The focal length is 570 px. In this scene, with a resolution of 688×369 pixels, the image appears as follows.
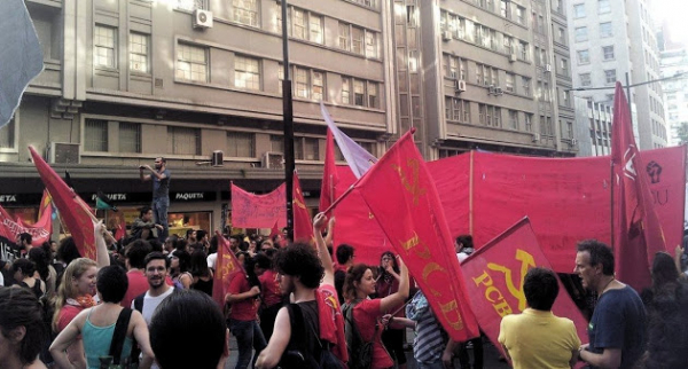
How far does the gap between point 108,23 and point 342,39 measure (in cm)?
1266

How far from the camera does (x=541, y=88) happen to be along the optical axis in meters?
46.1

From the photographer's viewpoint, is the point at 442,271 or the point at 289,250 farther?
the point at 442,271

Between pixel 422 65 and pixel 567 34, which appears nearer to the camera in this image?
pixel 422 65

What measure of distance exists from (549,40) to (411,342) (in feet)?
144

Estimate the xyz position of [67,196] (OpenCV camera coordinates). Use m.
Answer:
(-3.15, 0.14, 6.54)

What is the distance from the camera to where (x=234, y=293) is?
23.3ft

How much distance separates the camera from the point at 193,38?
23.6 meters

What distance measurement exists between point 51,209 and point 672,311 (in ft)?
39.9

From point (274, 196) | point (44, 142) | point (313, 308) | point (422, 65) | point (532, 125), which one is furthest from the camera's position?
point (532, 125)

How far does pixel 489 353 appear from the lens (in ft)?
29.6

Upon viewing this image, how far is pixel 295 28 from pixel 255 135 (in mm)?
5769

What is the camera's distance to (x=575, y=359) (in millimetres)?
3691

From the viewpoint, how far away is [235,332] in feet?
23.8

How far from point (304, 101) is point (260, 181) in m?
4.67

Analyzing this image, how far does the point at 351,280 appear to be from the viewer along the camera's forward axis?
15.7 ft

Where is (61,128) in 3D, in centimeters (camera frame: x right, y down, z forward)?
(-985, -194, 2003)

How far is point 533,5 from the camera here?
153 feet

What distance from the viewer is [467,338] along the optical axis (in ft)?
15.0

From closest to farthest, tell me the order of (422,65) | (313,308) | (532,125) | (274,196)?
(313,308), (274,196), (422,65), (532,125)

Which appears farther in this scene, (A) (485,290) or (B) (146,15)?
(B) (146,15)

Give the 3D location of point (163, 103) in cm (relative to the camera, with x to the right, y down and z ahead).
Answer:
(-696, -312, 2216)

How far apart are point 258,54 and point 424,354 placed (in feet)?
73.0
